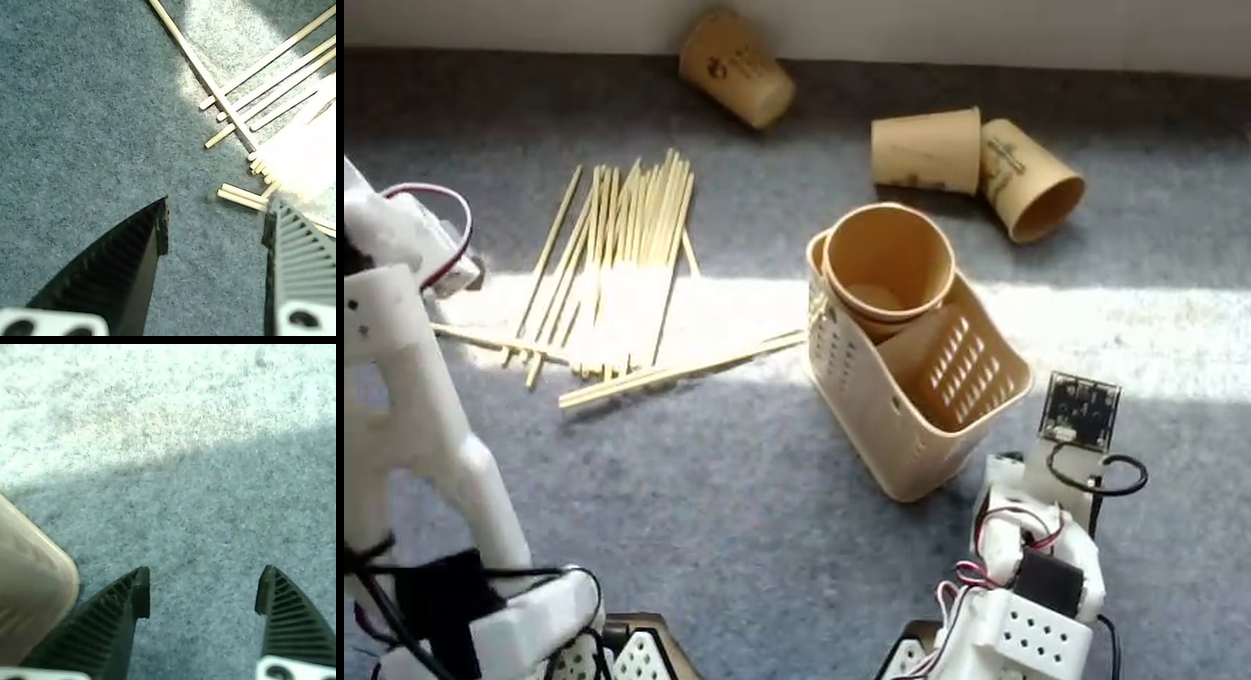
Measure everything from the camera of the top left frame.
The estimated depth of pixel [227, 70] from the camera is 28.8 cm.
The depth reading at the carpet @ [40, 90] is 31.1 cm.
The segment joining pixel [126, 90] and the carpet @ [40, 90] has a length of 7.4 cm.
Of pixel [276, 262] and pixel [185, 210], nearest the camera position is pixel [276, 262].
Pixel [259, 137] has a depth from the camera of 29.0 cm.
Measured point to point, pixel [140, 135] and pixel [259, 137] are 10.0 cm apart.
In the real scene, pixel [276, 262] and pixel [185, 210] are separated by 20.3 cm, point to point.
